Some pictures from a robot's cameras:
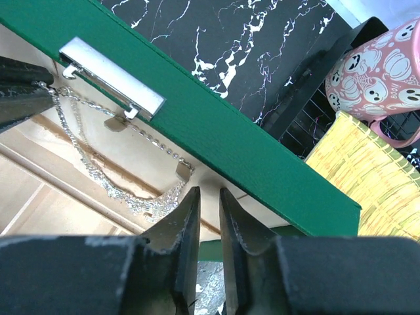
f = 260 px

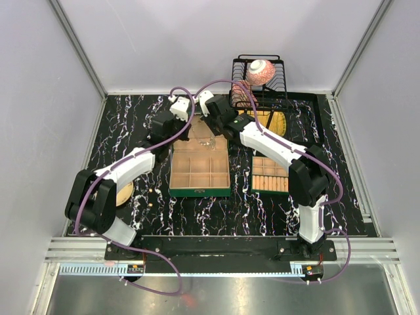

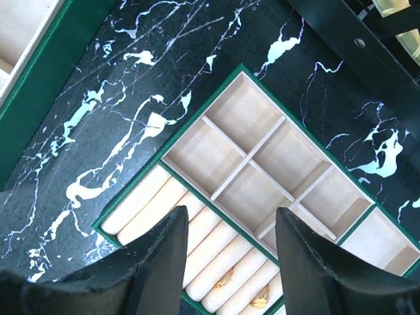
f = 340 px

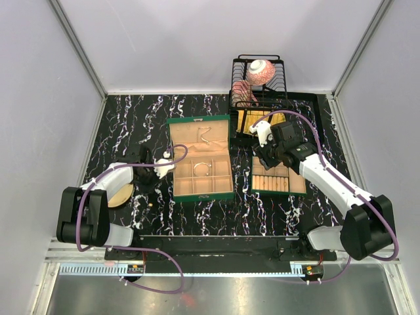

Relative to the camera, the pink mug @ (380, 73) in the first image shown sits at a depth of 9.8in.
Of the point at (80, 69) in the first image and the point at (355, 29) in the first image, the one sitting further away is the point at (355, 29) in the first image.
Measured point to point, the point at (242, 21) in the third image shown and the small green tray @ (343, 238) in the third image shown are 7.1in apart.
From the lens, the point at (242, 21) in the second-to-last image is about 9.8in away.
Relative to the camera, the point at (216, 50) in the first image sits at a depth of 12.4in.
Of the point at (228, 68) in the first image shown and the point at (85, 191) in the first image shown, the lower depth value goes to the point at (85, 191) in the first image shown.
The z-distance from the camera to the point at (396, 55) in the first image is 9.1in.
